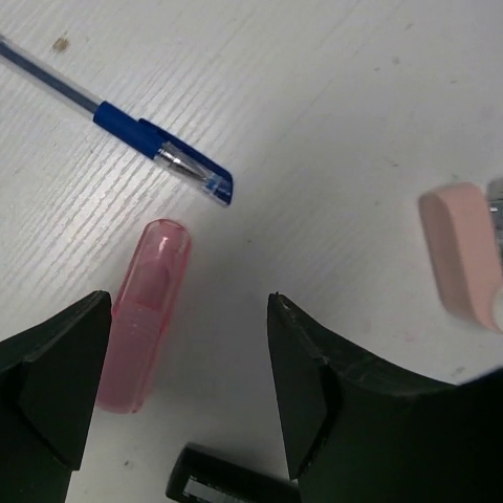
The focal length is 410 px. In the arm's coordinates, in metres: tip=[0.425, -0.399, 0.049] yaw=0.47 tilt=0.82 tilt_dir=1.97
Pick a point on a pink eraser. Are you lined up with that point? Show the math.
Pink eraser: at (143, 308)
Spot straight below the gripper: (184, 288)
Error right in the picture ≈ -0.018 m
Error up in the picture ≈ -0.009 m
Picture right, in the arm's axes = (cos(yaw), sin(yaw)) = (cos(0.47), sin(0.47)) = (0.892, 0.453)
Picture up, in the arm's axes = (-sin(yaw), cos(yaw)) = (-0.453, 0.892)
Move = error right * picture right + error up * picture up = -0.018 * (0.892, 0.453) + (-0.009) * (-0.453, 0.892) = (-0.012, -0.016) m
Goal = tip + move = (0.425, -0.399) + (-0.012, -0.016) = (0.413, -0.415) m
Distance to move = sqrt((-0.012)^2 + (-0.016)^2) = 0.02000 m
Lined up (within 0.02 m)? 0.02000 >= 0.02, so no
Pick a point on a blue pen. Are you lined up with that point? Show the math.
Blue pen: at (143, 135)
Spot straight below the gripper: (184, 288)
Error right in the picture ≈ -0.017 m
Error up in the picture ≈ 0.064 m
Picture right, in the arm's axes = (cos(yaw), sin(yaw)) = (cos(0.47), sin(0.47)) = (0.892, 0.453)
Picture up, in the arm's axes = (-sin(yaw), cos(yaw)) = (-0.453, 0.892)
Move = error right * picture right + error up * picture up = -0.017 * (0.892, 0.453) + 0.064 * (-0.453, 0.892) = (-0.044, 0.049) m
Goal = tip + move = (0.425, -0.399) + (-0.044, 0.049) = (0.381, -0.350) m
Distance to move = sqrt((-0.044)^2 + 0.049^2) = 0.066 m
Lined up (within 0.02 m)? 0.066 >= 0.02, so no
